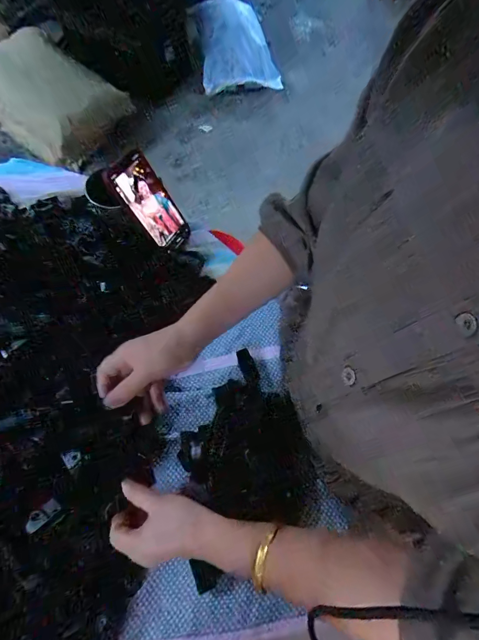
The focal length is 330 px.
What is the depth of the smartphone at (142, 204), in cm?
52.3
